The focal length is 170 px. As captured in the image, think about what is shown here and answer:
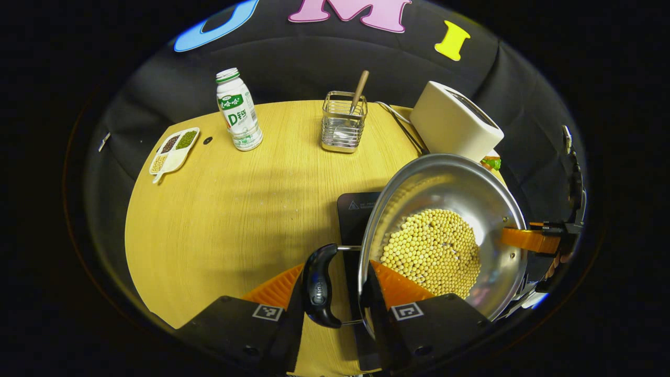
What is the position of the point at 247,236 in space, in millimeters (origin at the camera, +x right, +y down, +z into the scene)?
(-133, 79, 223)

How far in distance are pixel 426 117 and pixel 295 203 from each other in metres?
0.381

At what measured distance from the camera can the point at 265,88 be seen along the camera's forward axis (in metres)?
0.390

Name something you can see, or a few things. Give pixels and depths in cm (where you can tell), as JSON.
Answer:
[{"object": "small divided dish", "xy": [172, 151]}, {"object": "wooden table", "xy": [220, 220], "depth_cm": 23.1}, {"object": "steel pot", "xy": [445, 183], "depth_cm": 19.8}, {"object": "milk bottle", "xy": [235, 110], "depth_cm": 21.7}, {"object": "black induction cooktop", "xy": [352, 209], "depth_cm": 20.7}, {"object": "wire utensil holder", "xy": [343, 123]}]

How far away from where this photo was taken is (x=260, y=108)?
1.323 feet

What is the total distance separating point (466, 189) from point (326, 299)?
0.246 m

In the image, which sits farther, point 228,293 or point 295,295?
point 228,293

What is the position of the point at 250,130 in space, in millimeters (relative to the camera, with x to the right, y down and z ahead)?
(-161, -135, 276)

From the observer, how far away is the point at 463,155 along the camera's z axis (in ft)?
0.844

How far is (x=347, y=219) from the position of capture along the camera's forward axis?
0.200m

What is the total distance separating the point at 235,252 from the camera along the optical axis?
0.207 metres

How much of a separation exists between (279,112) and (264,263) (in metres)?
0.406

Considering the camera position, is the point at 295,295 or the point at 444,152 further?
the point at 444,152

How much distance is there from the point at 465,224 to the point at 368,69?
1.619ft

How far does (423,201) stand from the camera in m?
0.208

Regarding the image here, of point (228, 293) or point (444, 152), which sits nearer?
point (228, 293)

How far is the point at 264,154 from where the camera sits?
0.309m

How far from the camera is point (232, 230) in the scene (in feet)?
0.739
